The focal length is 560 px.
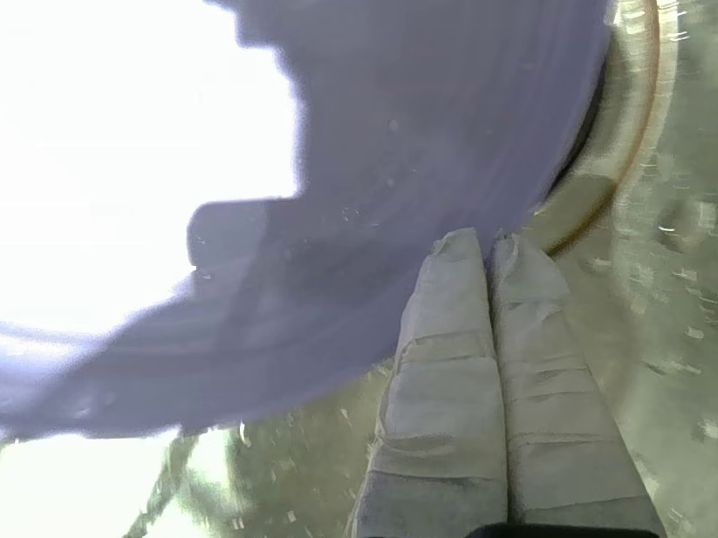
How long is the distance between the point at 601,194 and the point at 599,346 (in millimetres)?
48

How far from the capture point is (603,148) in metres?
0.154

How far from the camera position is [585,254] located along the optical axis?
0.536 ft

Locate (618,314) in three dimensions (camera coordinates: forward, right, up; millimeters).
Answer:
(167, 82, -14)

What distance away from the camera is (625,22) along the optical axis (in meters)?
0.147

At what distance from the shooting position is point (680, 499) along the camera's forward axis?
185 millimetres

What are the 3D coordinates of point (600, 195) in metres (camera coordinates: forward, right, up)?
(0.158, 0.071, 0.022)

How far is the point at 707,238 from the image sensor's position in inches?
6.44

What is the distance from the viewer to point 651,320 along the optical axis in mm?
168

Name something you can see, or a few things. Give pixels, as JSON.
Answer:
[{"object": "plate", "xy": [425, 130]}, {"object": "drain ring", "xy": [634, 130]}]

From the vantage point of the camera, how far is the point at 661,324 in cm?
16.9

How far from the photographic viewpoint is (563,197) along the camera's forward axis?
0.157 m
